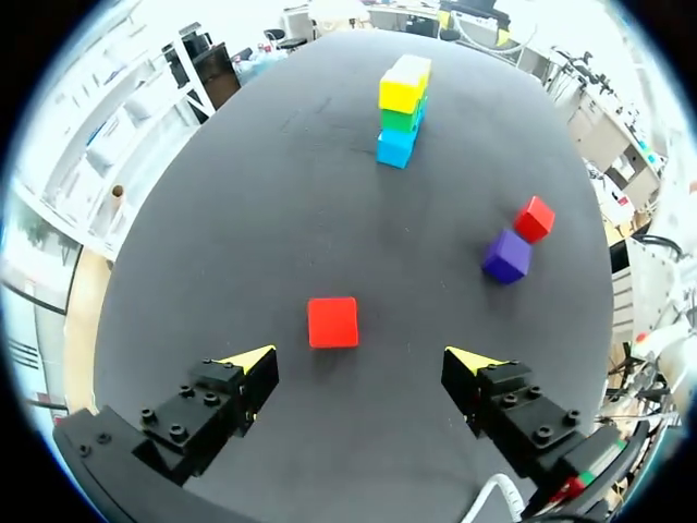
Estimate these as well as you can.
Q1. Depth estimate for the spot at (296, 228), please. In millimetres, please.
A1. 194

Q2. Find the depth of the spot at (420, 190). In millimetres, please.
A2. 206

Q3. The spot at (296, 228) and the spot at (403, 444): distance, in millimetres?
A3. 200

